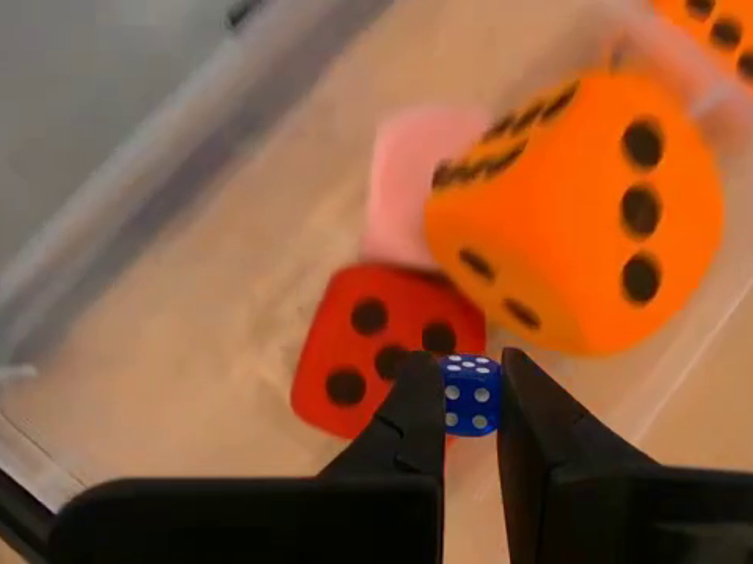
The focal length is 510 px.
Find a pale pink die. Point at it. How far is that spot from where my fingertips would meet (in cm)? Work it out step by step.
Where the fingertips would meet: at (448, 376), depth ≈ 11.0 cm
Pale pink die: at (425, 135), depth ≈ 24.1 cm
Forward = object depth - fingertip depth = 24.1 - 11.0 = 13.1 cm
Right of the fingertips ≈ 0.2 cm
Down from the fingertips ≈ -9.1 cm
Straight-line distance = √(forward² + right² + down²) = √(13.1² + 0.2² + (-9.1)²) = 16.0 cm
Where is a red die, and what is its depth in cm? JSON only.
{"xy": [391, 312], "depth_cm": 23.2}
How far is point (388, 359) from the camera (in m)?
0.228
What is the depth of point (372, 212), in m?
0.239
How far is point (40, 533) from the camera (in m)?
0.263
